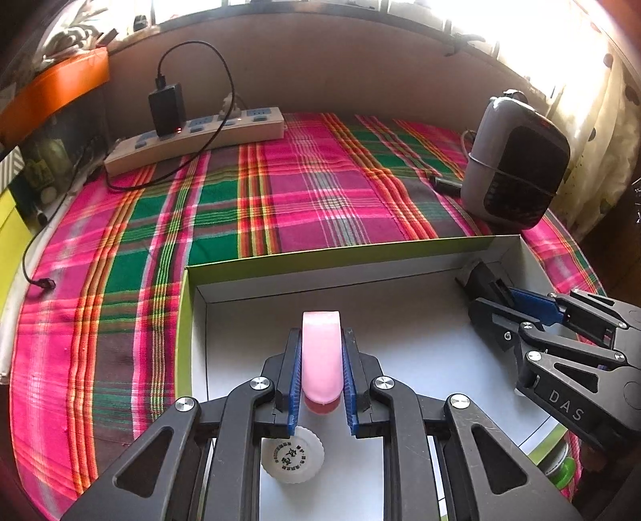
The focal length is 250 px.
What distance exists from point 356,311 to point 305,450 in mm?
83

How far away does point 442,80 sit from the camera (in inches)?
13.21

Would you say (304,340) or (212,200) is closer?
(304,340)

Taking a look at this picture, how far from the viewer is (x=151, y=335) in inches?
4.79

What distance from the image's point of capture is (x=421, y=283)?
15.7cm

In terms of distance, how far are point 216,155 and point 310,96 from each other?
0.757 feet

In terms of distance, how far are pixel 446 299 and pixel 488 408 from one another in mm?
80

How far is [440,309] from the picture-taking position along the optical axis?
0.482ft

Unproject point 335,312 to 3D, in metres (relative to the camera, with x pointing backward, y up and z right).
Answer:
(-0.119, -0.020, 0.008)

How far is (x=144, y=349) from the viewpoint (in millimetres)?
116

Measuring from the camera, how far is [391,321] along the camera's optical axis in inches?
5.51

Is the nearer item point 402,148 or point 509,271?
point 509,271

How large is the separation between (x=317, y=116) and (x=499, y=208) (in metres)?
0.31

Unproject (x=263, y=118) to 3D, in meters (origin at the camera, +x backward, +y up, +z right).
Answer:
(-0.260, 0.194, -0.072)

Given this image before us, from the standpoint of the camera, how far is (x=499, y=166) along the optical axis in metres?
0.16

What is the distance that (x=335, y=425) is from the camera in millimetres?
104

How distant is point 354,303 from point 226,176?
7.03 inches

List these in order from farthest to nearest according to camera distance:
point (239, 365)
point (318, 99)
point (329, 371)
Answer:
1. point (318, 99)
2. point (239, 365)
3. point (329, 371)

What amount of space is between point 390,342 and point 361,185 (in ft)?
0.51

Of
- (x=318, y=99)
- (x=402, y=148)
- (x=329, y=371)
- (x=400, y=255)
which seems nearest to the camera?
(x=329, y=371)

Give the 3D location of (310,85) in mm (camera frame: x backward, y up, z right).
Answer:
(-340, 326, -16)

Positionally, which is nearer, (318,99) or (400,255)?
(400,255)

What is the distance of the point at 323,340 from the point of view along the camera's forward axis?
105mm
